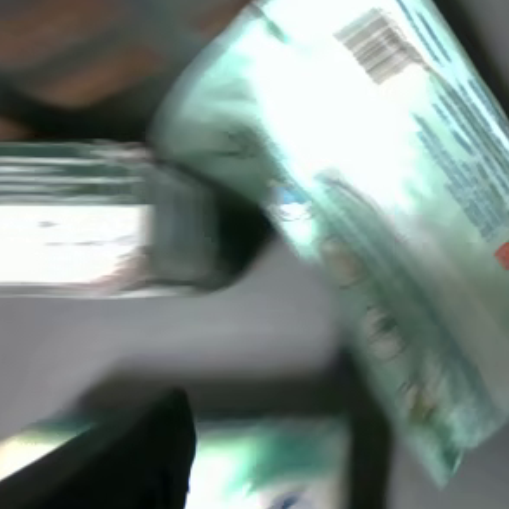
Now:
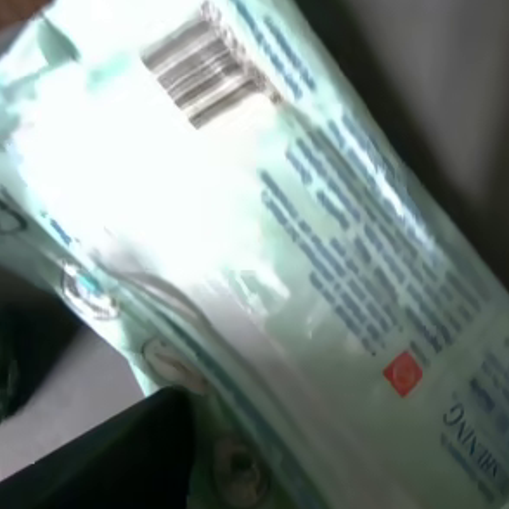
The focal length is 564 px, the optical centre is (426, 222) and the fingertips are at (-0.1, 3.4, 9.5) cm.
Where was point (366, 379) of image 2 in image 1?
[483, 258]
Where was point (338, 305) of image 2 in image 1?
[465, 207]
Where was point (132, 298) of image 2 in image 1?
[321, 200]
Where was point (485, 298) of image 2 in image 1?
out of view
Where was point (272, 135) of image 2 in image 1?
[423, 92]
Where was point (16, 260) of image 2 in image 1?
[236, 178]
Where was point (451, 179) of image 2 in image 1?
out of view
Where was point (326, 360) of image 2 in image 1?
[457, 243]
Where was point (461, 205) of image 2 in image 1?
out of view
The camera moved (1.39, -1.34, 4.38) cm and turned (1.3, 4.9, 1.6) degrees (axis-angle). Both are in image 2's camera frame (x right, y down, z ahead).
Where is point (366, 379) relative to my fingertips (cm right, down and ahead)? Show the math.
Same point in image 1: (483, 258)
Lens distortion: small
With the camera's turn undone = (483, 258) rotated by (-1.3, -4.9, -1.6) degrees = (436, 270)
Shift in y = 270 - 379 = -109 px
Pixels from centre = 270 - 222 = 48 px
Depth = (focal length · move down - pixels from centre · move ahead) / shift = (564 · (-1.34) - 48 · 4.38) / (-109) = (-755.76 - 210.24) / (-109) = -966 / (-109) = 8.9 cm
Right of the camera = (x - centre x) · depth / focal length = (366 - 426) · 8.9 / 564 = -0.9 cm
Down from the camera = (y - centre y) · depth / focal length = (379 - 222) · 8.9 / 564 = 2.5 cm
Offset = (right, down, depth) - fingertips = (-0.9, 2.5, 8.9) - (-0.1, 3.4, 9.5) = (-0.8, -0.9, -0.6) cm
Between the fingers? maybe
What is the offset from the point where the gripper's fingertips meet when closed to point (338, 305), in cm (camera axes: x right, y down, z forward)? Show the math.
Same point in image 1: (465, 207)
Lens distortion: small
With the camera's turn undone = (465, 207) rotated by (-1.3, -4.9, -1.6) degrees = (416, 219)
Shift in y = 219 - 305 = -86 px
Pixels from centre = 219 - 222 = -3 px
Depth = (focal length · move down - pixels from centre · move ahead) / shift = (564 · (-1.34) - (-3) · 4.38) / (-86) = (-755.76 - (-13.14)) / (-86) = -742.62 / (-86) = 8.6 cm
Right of the camera = (x - centre x) · depth / focal length = (338 - 426) · 8.6 / 564 = -1.3 cm
Down from the camera = (y - centre y) · depth / focal length = (305 - 222) · 8.6 / 564 = 1.3 cm
Offset = (right, down, depth) - fingertips = (-1.3, 1.3, 8.6) - (-0.1, 3.4, 9.5) = (-1.2, -2.1, -0.9) cm
Between the fingers? no
